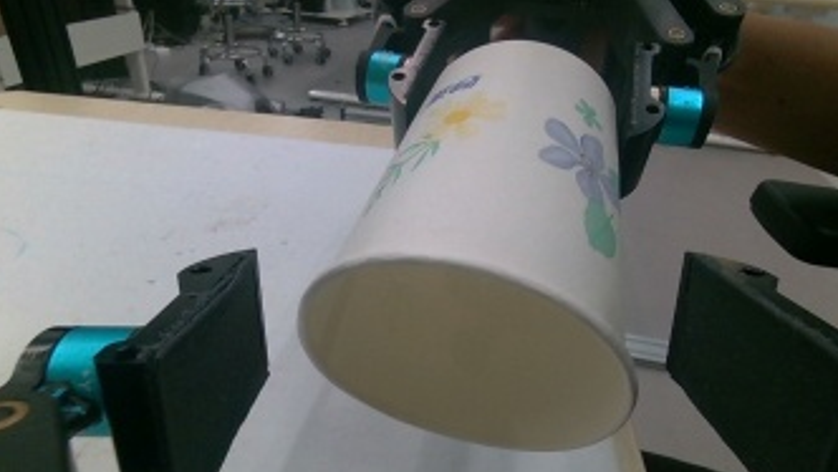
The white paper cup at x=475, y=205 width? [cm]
5.2

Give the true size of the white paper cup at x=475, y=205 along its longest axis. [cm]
8.7

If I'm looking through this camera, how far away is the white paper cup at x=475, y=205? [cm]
9.3

